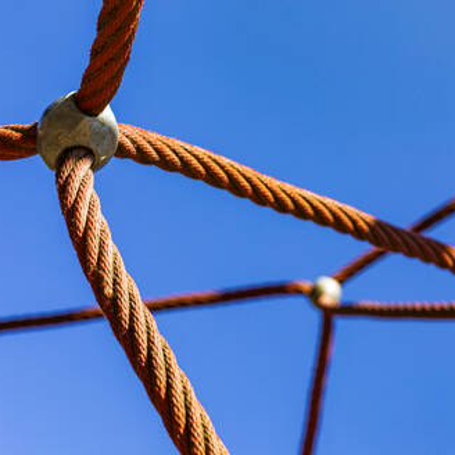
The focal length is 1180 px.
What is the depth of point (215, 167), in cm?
77.3
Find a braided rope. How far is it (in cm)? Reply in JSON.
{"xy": [325, 212], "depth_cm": 84.4}
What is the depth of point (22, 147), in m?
0.72
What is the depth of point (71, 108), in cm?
69.7
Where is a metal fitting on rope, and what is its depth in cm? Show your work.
Location: (75, 132)
Edges: (38, 126), (117, 138)
Span in pixels = √((117 - 38)² + (138 - 126)²) = 80 px
Physical span ≈ 4.8 cm
Distance = focal length × physical span / span in pixels = 1180 × 4.8 / 80 = 70.8 cm
